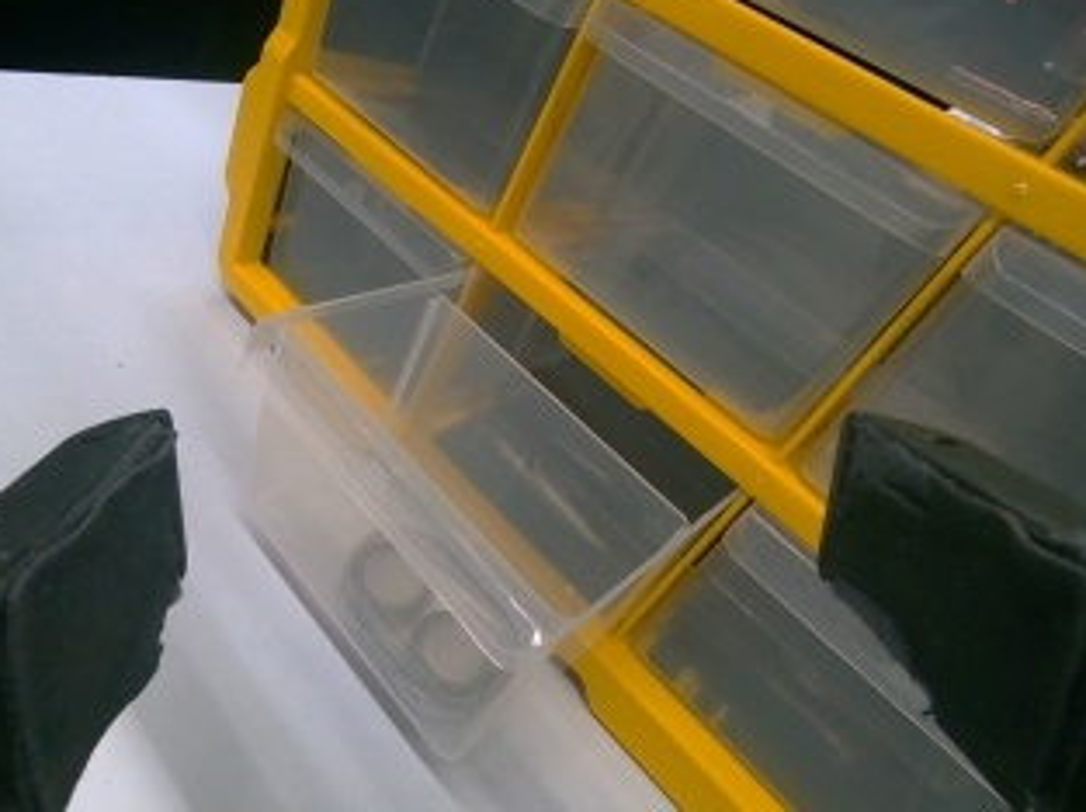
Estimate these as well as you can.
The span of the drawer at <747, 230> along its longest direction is one hundred eleven millimetres.
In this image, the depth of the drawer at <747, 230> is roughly two hundred eleven millimetres.
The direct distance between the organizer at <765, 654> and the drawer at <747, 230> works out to one hundred thirty millimetres.
